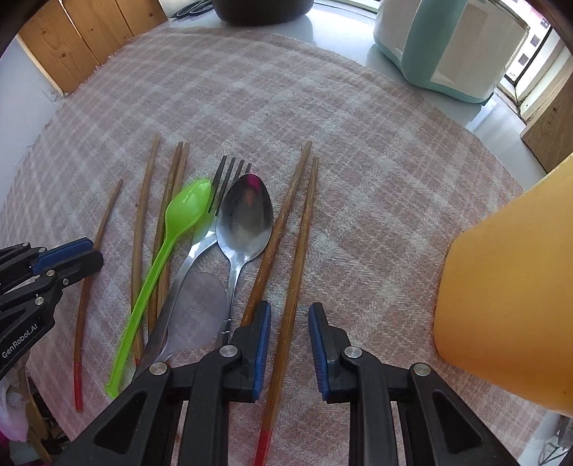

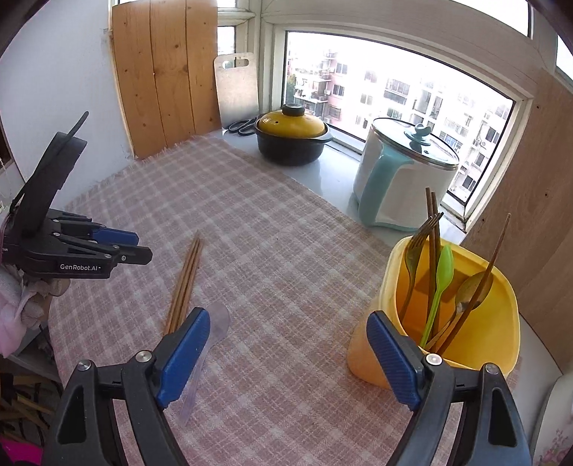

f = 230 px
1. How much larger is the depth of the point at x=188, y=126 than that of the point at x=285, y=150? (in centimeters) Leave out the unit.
10.4
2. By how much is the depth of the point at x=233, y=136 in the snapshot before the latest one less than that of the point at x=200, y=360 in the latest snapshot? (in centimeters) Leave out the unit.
5.7
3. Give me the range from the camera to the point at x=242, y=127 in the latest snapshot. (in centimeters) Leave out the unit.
62.6
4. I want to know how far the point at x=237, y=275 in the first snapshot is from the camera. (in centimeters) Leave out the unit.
13.1
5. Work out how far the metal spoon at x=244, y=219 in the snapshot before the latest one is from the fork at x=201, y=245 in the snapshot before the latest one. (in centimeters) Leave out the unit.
3.2
